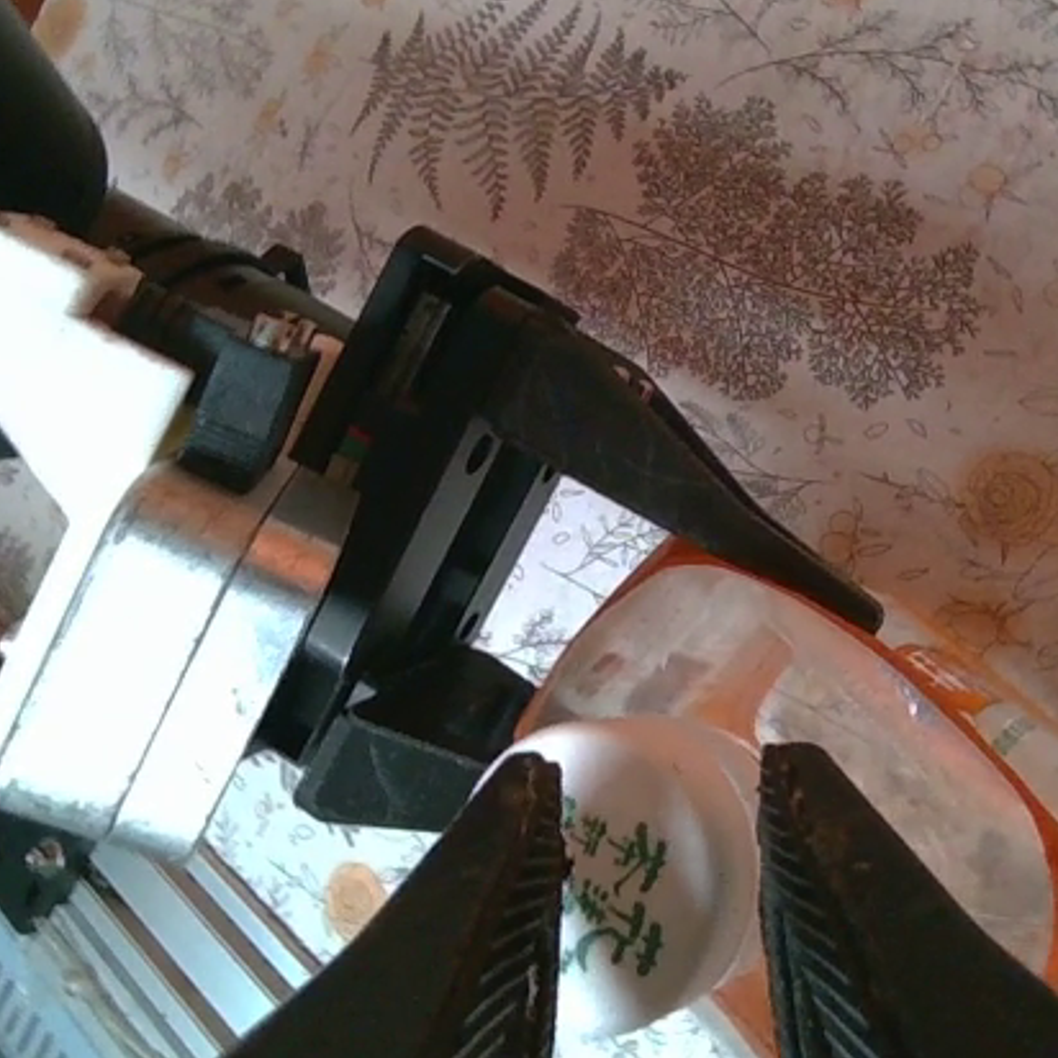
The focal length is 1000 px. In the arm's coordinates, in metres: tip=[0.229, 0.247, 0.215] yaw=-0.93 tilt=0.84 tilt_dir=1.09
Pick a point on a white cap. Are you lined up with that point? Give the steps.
White cap: at (643, 889)
Where the gripper would land, going straight down: (666, 795)
Gap right in the image ≈ -0.002 m
Gap up in the image ≈ -0.008 m
Image right, in the arm's axes = (cos(yaw), sin(yaw)) = (cos(-0.93), sin(-0.93)) = (0.598, -0.802)
Image up, in the arm's axes = (-sin(yaw), cos(yaw)) = (0.802, 0.598)
Move = gap right · image right + gap up · image up = -0.002 · (0.598, -0.802) + (-0.008) · (0.802, 0.598) = (-0.008, -0.003) m
Target = tip + move = (0.229, 0.247) + (-0.008, -0.003) = (0.221, 0.244) m
Distance to move = √((-0.008)² + (-0.003)²) = 0.009 m
Lined up (within 0.02 m)? 0.009 < 0.02, so yes
